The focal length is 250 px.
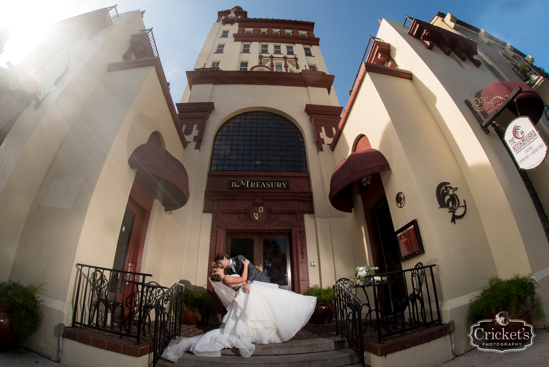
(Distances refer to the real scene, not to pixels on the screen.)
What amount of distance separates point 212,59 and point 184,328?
13928 mm

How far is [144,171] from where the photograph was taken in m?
5.79

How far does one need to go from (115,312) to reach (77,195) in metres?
3.05

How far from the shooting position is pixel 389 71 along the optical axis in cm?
682

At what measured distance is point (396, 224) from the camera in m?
5.62

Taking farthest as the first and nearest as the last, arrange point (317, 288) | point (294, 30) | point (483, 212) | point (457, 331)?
1. point (294, 30)
2. point (317, 288)
3. point (483, 212)
4. point (457, 331)

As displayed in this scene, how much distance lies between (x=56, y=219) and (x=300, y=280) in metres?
5.87

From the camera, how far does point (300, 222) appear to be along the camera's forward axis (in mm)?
8227

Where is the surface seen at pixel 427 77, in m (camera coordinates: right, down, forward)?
(3.87, -2.68, 6.35)

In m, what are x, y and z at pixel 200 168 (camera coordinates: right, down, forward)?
(-2.67, -0.55, 9.05)

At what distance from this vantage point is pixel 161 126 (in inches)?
291

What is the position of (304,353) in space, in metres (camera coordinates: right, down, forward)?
(0.45, 2.54, 3.76)

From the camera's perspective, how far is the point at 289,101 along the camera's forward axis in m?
11.5

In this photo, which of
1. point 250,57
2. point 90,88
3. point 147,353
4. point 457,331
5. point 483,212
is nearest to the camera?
point 147,353

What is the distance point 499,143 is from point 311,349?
5.52 metres

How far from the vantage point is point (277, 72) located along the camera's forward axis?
1217cm

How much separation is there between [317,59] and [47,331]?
16586mm

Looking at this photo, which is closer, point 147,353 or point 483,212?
point 147,353

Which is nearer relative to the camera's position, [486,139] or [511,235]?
[511,235]

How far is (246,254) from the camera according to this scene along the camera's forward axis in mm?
7902

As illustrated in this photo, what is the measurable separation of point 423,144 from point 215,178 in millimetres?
6356

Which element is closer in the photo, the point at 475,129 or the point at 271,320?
the point at 271,320

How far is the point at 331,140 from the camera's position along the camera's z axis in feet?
32.6
